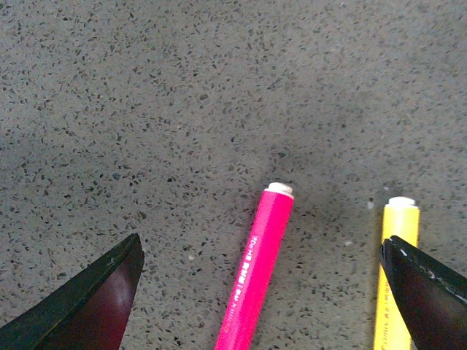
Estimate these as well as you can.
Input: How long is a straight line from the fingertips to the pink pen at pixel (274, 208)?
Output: roughly 3.9 cm
